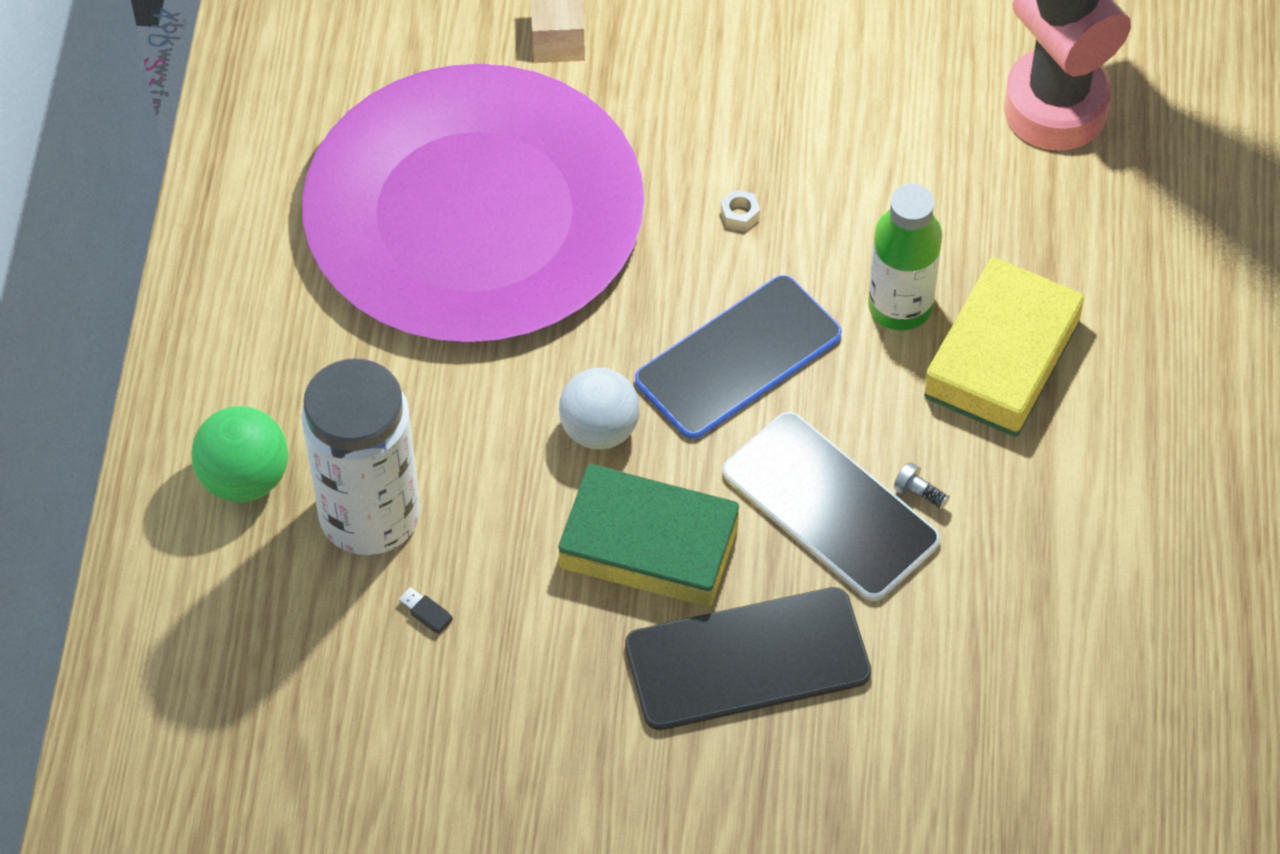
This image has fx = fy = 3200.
(1) Let me know the depth of the bottle at (905, 260). (in m)
Solution: ~2.23 m
(2) Which one is more in the foreground, the spot at (11, 825) or the nut at (742, 202)?
Solution: The nut at (742, 202)
(3) How much distance lies between the bottle at (905, 260) and the spot at (34, 299), point to point? (in m)
Solution: ~0.83 m
(4) The cube at (558, 31) to the spot at (483, 310), how far? (in m)
Solution: ~0.24 m
(5) Which of the two, the spot at (603, 383) or the spot at (34, 299), is further from the camera?
Solution: The spot at (34, 299)
